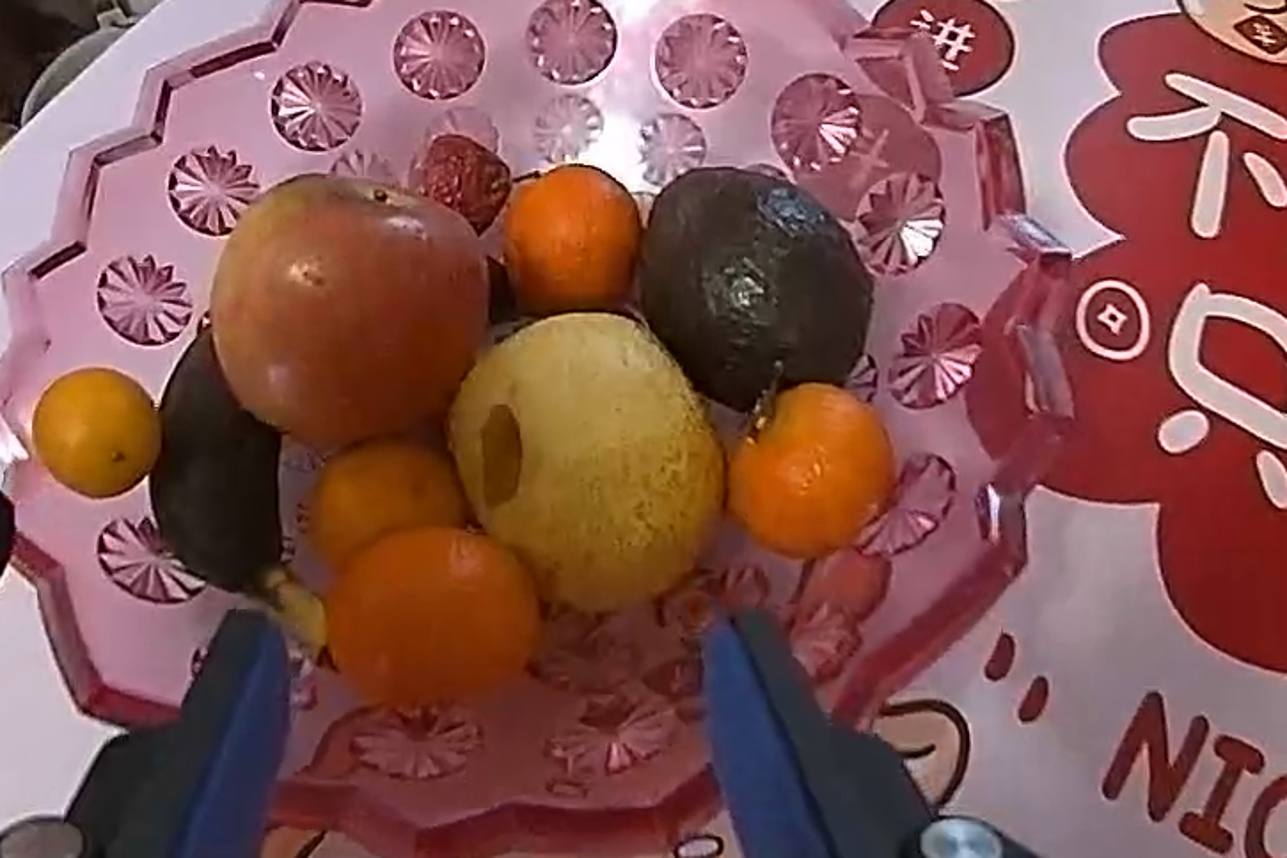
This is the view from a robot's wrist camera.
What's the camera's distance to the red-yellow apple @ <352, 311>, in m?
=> About 0.246 metres.
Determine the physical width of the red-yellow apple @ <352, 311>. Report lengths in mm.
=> About 65 millimetres.
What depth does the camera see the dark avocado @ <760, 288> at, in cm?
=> About 25.1 centimetres.
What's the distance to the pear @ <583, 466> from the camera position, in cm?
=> About 23.3 centimetres.
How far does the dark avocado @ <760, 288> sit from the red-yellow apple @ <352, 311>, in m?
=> About 0.095 metres.
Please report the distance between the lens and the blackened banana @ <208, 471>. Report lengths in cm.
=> About 26.1 centimetres.
